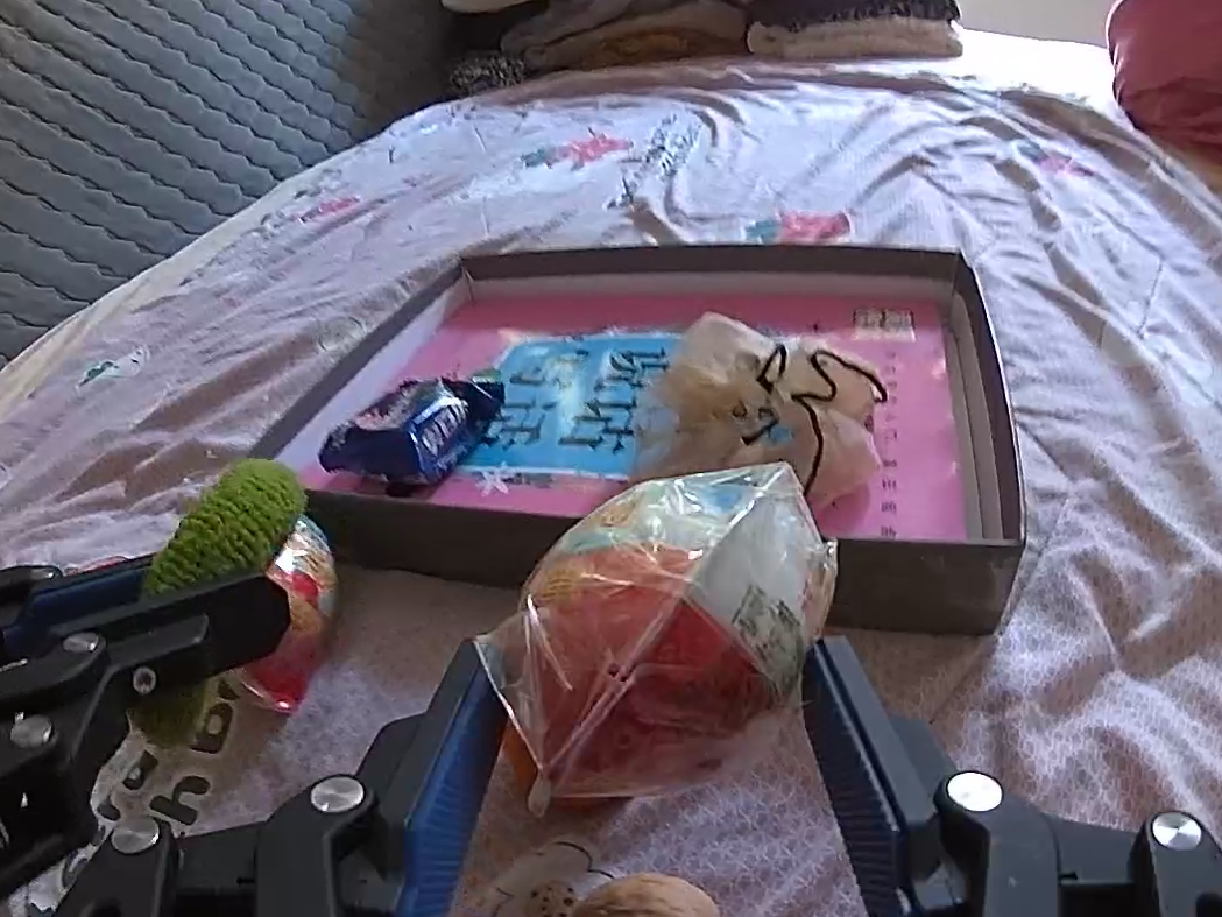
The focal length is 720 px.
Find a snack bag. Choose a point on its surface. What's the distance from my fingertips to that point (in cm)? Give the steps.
Where the fingertips would meet: at (664, 669), depth ≈ 12.9 cm
Snack bag: at (655, 642), depth ≈ 10.1 cm
Ahead = object depth - fingertip depth = 10.1 - 12.9 = -2.8 cm
Right of the fingertips ≈ -0.2 cm
Down from the fingertips ≈ -1.2 cm
Distance = √(ahead² + right² + down²) = √((-2.8)² + (-0.2)² + (-1.2)²) = 3.1 cm
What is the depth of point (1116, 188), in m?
0.475
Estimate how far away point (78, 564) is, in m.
0.270
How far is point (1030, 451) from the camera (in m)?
0.263
